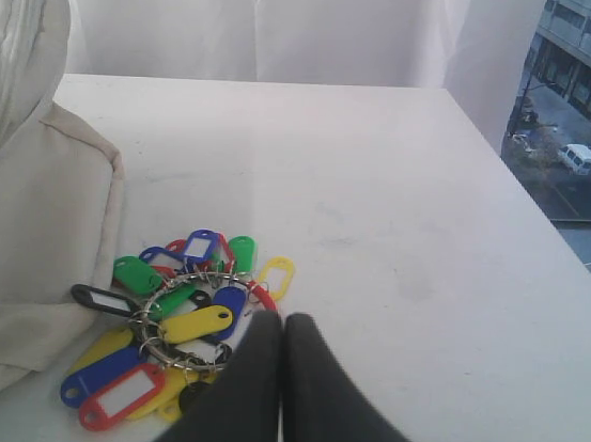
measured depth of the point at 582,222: 167.1 cm.
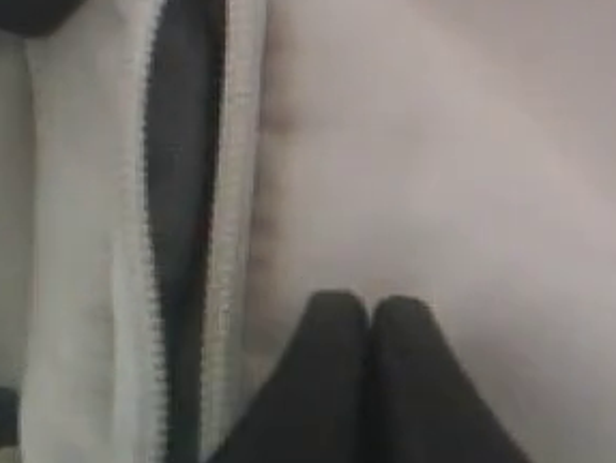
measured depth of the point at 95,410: 15.0 cm.
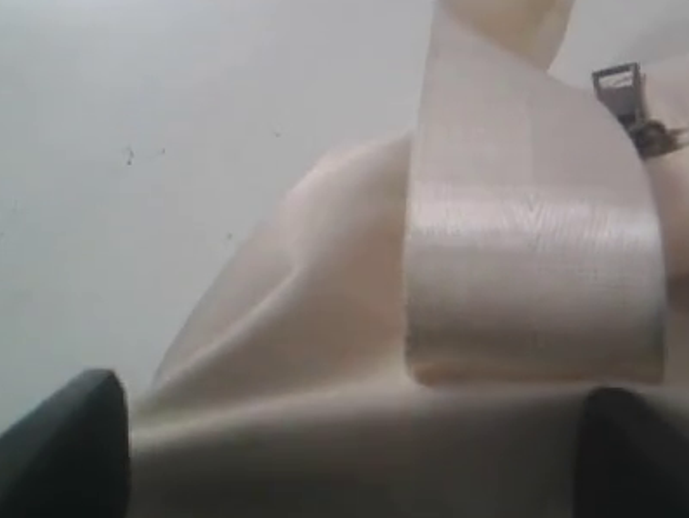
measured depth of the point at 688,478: 9.3 cm.
